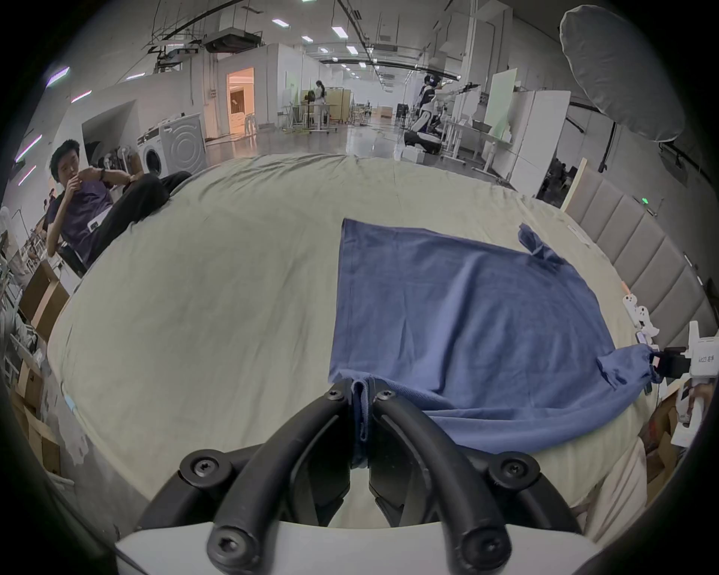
Along the camera's viewing axis, pixel (x=208, y=242) is 14.1 inches out.
Along the camera's viewing axis, pixel (x=212, y=395) is 7.2 inches out.
Along the camera's viewing axis, pixel (x=333, y=236) is 15.2 inches out.
Along the camera's viewing axis, pixel (x=428, y=346) is 9.8 inches out.
